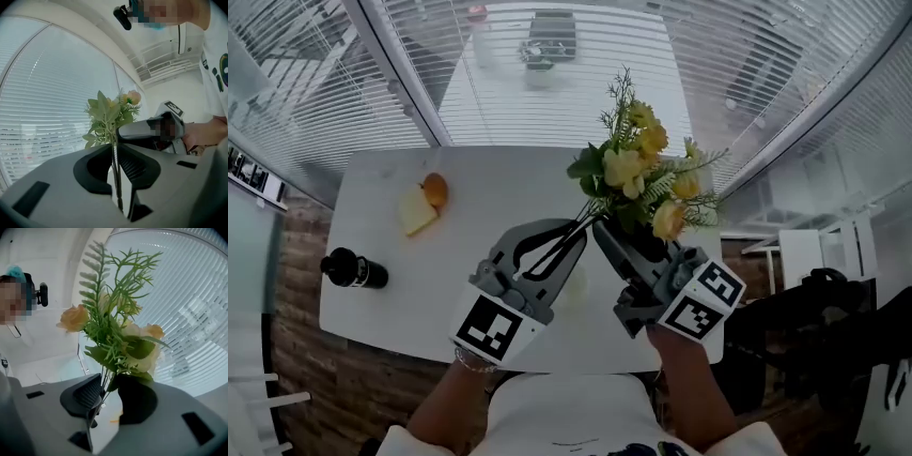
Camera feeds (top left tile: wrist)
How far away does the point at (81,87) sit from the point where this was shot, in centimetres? 49.8 cm
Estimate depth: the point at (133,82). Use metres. 1.728 m
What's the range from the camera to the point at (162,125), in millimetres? 112 mm
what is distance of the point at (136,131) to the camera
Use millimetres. 109 mm
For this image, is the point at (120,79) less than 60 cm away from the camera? no
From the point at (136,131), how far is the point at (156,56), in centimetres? 346.6 cm
